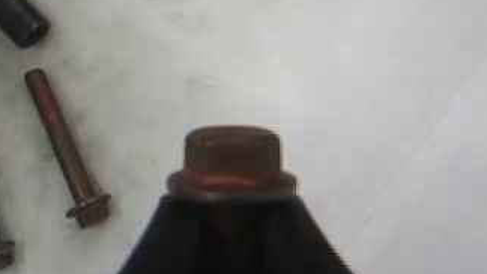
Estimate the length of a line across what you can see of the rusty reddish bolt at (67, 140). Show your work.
Real span ≈ 7.0 cm
Edges: (47, 77), (94, 224)
Span in pixels = √((94 − 47)² + (224 − 77)²) = 154 px
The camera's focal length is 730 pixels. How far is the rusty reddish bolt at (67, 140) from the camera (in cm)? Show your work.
Distance = focal length × real span / span in pixels = 730 × 7.0 / 154 = 33.2 cm
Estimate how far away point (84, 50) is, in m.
0.34
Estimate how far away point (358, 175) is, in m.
0.33
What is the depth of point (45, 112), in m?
0.33
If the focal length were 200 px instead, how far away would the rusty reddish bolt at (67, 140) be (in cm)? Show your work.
Distance = focal length × real span / span in pixels = 200 × 7.0 / 154 = 9.1 cm
